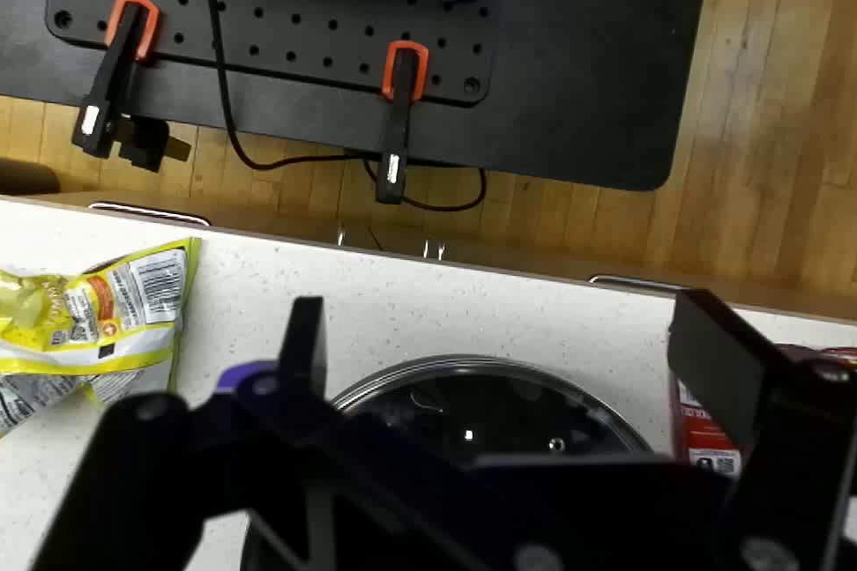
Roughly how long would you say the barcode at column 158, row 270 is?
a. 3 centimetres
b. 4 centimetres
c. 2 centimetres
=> b
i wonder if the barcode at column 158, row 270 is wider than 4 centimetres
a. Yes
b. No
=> b
